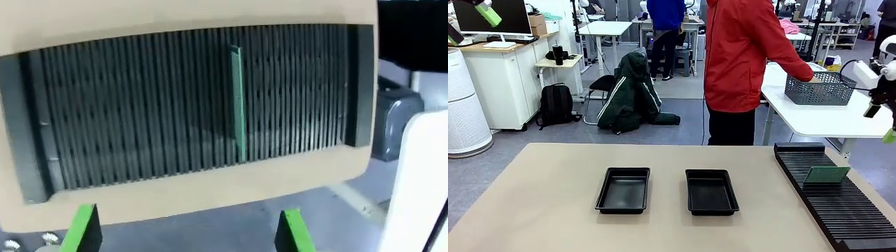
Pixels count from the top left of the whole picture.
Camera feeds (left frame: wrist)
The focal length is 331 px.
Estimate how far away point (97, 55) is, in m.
0.360
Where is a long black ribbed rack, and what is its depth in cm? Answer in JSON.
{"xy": [165, 114], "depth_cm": 39.4}
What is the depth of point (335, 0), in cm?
42.2
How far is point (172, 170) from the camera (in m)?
0.415
